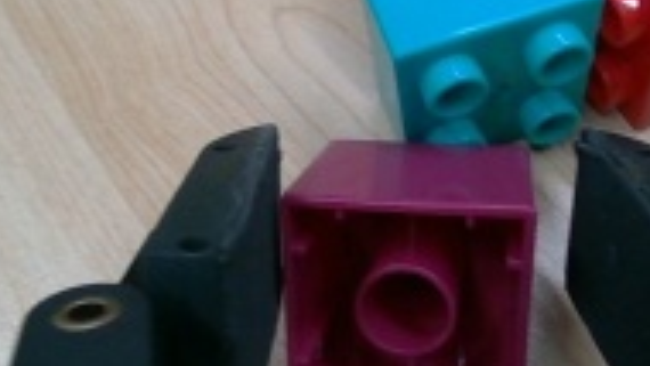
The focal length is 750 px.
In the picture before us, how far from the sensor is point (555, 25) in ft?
0.339

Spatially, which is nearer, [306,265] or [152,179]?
[306,265]

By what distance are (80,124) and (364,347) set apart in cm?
8.2

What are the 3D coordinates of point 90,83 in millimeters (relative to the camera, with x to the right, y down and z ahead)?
(-47, -20, 152)

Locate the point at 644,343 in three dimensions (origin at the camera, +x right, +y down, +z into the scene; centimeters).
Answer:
(3.3, 1.7, 7.6)

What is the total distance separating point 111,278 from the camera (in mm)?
128

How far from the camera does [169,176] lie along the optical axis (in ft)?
0.450

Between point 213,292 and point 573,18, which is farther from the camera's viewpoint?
point 573,18

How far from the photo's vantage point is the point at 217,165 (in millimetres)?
92

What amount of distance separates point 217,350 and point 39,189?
0.081 meters

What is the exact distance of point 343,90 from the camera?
0.140m

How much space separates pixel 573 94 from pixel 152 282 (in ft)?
0.249

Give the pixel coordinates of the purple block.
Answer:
(408, 282)

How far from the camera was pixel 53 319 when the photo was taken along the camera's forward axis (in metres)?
0.068

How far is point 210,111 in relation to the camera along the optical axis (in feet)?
0.469

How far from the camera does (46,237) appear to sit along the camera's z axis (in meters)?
0.135

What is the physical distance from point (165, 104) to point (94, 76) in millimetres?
19
